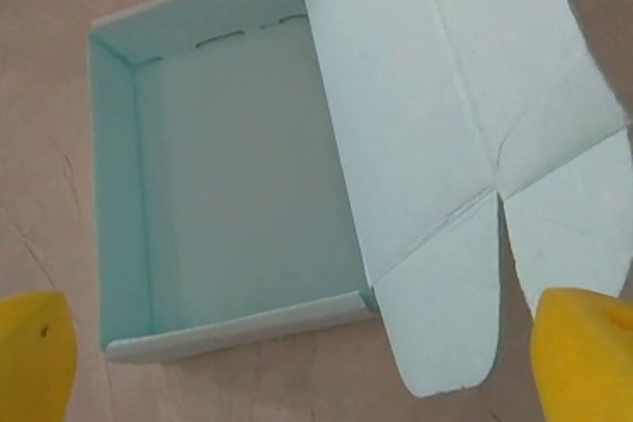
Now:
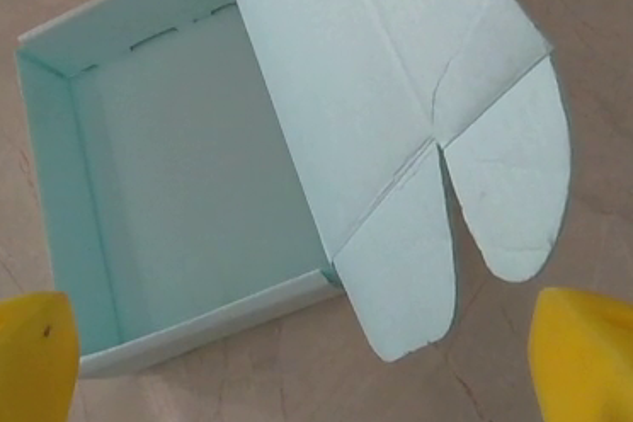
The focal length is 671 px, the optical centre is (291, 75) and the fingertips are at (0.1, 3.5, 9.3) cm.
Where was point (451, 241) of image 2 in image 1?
[499, 291]
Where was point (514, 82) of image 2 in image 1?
[586, 148]
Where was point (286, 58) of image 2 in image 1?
[351, 77]
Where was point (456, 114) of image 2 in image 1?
[522, 169]
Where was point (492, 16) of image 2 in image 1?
[572, 80]
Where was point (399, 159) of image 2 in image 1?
[455, 201]
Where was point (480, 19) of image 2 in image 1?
[559, 81]
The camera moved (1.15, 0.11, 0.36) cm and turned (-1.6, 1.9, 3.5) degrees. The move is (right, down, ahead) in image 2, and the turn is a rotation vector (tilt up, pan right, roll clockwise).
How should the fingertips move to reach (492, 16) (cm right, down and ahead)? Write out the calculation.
Match in image 1: (572, 80)
Lens distortion: small
Without the rotation = (572, 80) rotated by (1.6, -1.9, -3.5) degrees = (546, 45)
Parallax in x = 546 - 492 = 54 px
Pixels from centre = 546 - 291 = 255 px
Depth = (focal length * move right - pixels from centre * move ahead) / parallax = (671 * 1.15 - 255 * 0.36) / 54 = (771.65 - 91.8) / 54 = 679.85 / 54 = 12.6 cm
Right of the camera = (x - centre x) * depth / focal length = (492 - 291) * 12.6 / 671 = 3.8 cm
Down from the camera = (y - centre y) * depth / focal length = (16 - 75) * 12.6 / 671 = -1.1 cm
Offset = (right, down, depth) - fingertips = (3.8, -1.1, 12.6) - (0.1, 3.5, 9.3) = (3.7, -4.6, 3.3) cm
Between the fingers? no
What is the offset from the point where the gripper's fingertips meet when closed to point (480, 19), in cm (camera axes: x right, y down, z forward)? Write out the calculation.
Match in image 1: (559, 81)
Lens distortion: small
Without the rotation = (559, 81) rotated by (1.6, -1.9, -3.5) degrees = (533, 47)
Parallax in x = 533 - 480 = 53 px
Pixels from centre = 533 - 291 = 242 px
Depth = (focal length * move right - pixels from centre * move ahead) / parallax = (671 * 1.15 - 242 * 0.36) / 53 = (771.65 - 87.12) / 53 = 684.53 / 53 = 12.9 cm
Right of the camera = (x - centre x) * depth / focal length = (480 - 291) * 12.9 / 671 = 3.6 cm
Down from the camera = (y - centre y) * depth / focal length = (19 - 75) * 12.9 / 671 = -1.1 cm
Offset = (right, down, depth) - fingertips = (3.6, -1.1, 12.9) - (0.1, 3.5, 9.3) = (3.5, -4.6, 3.6) cm
Between the fingers? no
